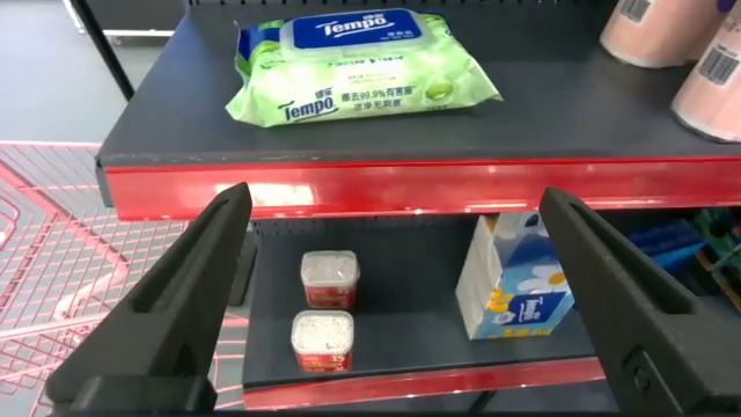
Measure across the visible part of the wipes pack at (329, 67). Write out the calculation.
Actual size ≈ 16.9 cm
Edges: (241, 76), (467, 53)
Size in pixels = √((467 - 241)² + (76 - 53)²) = 227 px
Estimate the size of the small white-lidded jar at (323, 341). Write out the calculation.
Actual size ≈ 9.3 cm
Edges: (323, 311), (323, 371)
Size in pixels = 371 - 311 = 60 px
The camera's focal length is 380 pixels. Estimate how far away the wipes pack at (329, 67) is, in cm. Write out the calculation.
Distance = focal length · actual size / size in pixels = 380 · 16.9 / 227 = 28.3 cm
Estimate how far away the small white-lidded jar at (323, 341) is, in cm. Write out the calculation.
Distance = focal length · actual size / size in pixels = 380 · 9.3 / 60 = 58.9 cm
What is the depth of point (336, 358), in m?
0.55
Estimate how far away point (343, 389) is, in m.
0.58
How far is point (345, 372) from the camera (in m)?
0.58
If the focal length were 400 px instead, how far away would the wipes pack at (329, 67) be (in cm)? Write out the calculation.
Distance = focal length · actual size / size in pixels = 400 · 16.9 / 227 = 29.8 cm
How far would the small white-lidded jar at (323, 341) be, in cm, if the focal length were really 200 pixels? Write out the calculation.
Distance = focal length · actual size / size in pixels = 200 · 9.3 / 60 = 31.0 cm
